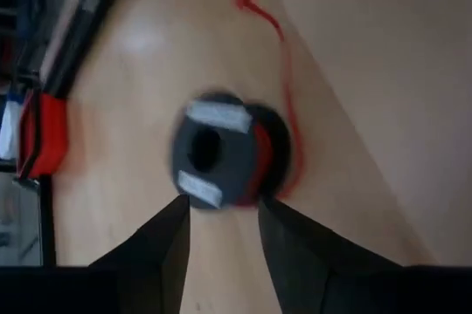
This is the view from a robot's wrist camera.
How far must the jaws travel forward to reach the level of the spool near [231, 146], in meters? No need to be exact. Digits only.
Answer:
0.05
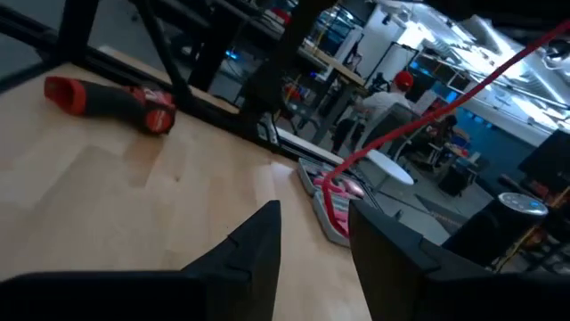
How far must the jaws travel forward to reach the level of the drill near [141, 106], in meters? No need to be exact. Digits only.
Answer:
0.37
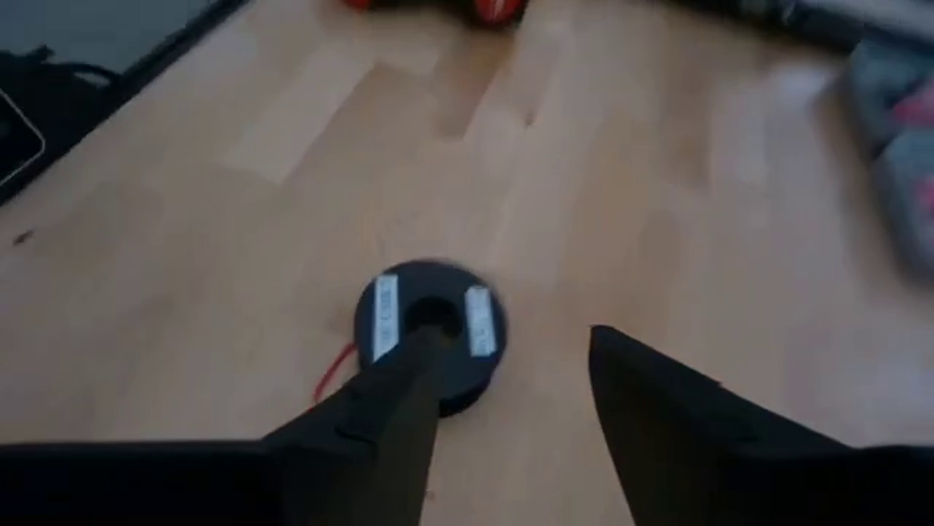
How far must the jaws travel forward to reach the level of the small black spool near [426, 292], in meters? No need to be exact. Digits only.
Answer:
0.10
